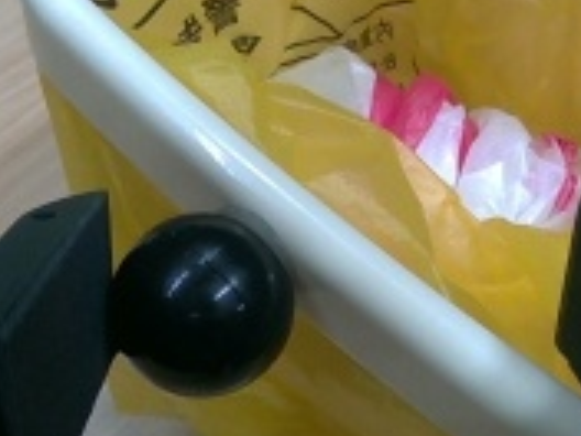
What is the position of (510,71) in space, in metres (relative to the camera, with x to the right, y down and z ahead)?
(0.077, -0.051, 0.252)

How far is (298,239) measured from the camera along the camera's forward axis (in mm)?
103

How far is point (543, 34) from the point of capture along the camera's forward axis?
0.242 metres

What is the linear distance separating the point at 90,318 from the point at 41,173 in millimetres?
193

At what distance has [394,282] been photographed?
0.323ft

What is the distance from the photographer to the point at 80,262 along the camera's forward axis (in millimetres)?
88

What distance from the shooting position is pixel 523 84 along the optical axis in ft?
0.830

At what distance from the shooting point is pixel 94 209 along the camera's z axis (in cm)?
9.3

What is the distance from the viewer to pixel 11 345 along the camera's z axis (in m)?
0.069

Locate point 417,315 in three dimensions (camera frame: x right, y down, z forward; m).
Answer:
(0.017, 0.013, 0.096)

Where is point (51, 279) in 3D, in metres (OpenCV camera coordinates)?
(-0.026, 0.007, 0.079)

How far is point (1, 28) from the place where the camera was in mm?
301

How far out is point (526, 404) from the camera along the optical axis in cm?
9.1
